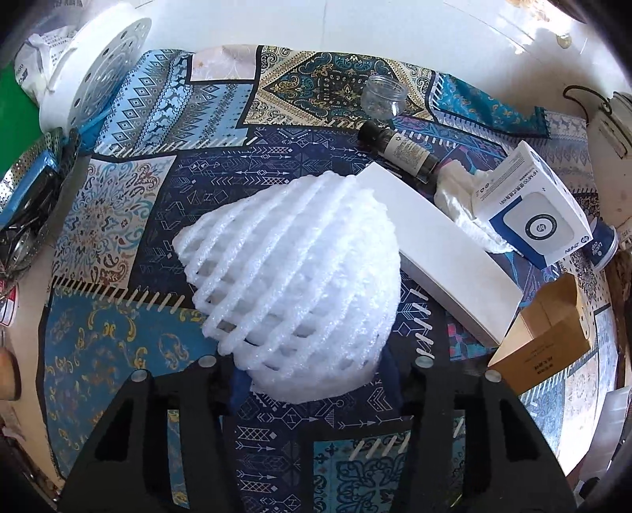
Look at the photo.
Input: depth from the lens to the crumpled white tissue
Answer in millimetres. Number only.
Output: 164
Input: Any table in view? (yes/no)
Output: yes
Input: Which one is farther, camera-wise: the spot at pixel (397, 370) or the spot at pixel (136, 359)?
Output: spot at pixel (136, 359)
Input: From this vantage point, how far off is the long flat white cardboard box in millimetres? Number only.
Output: 144
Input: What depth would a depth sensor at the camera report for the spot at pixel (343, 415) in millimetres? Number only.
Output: 114
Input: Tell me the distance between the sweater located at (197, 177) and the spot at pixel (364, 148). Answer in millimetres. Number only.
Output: not in frame
